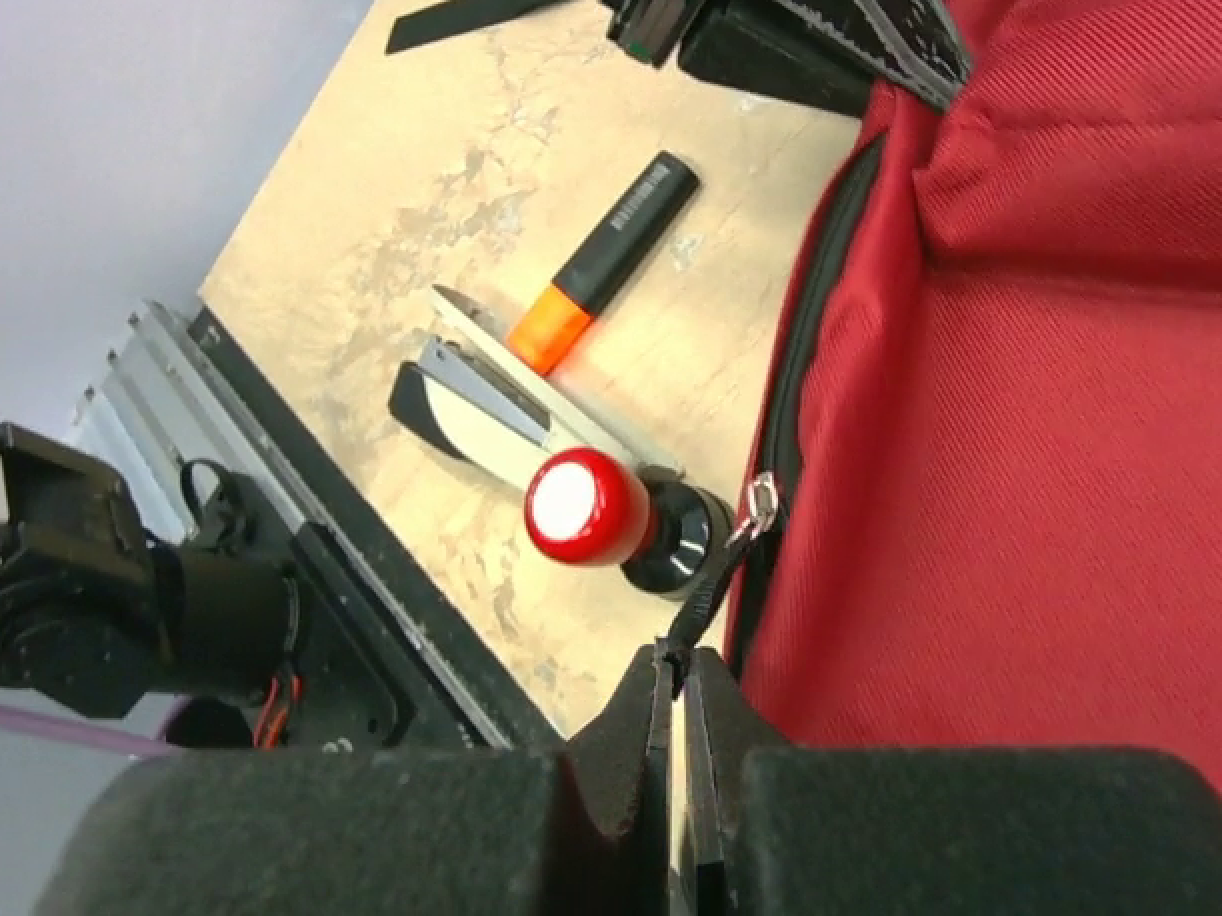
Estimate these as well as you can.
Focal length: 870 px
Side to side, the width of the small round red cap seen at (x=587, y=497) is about 4 cm.
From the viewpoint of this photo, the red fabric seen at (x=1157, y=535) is 19 cm away.
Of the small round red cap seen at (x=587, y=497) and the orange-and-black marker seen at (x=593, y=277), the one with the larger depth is the orange-and-black marker.
